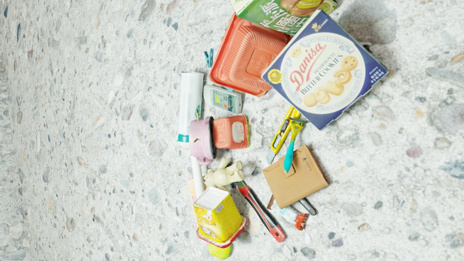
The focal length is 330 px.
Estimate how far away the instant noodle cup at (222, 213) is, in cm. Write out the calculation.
Edges: (219, 189), (219, 247)
True size ≈ 15.3 cm
Size in the image = 247 − 189 = 58 px
Depth = focal length × true size / size in the image = 330 × 15.3 / 58 = 87.1 cm
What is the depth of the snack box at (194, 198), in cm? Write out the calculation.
Edges: (189, 179), (197, 226)
True size ≈ 14.4 cm
Size in the image = √((197 − 189)² + (226 − 179)²) = 48 px
Depth = focal length × true size / size in the image = 330 × 14.4 / 48 = 99.0 cm
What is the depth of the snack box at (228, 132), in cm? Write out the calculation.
Edges: (212, 132), (248, 132)
True size ≈ 9.6 cm
Size in the image = 248 − 212 = 36 px
Depth = focal length × true size / size in the image = 330 × 9.6 / 36 = 88.0 cm
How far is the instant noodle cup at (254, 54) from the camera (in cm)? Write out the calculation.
Edges: (261, 25), (236, 90)
True size ≈ 16.0 cm
Size in the image = √((261 − 236)² + (90 − 25)²) = 70 px
Depth = focal length × true size / size in the image = 330 × 16.0 / 70 = 75.4 cm
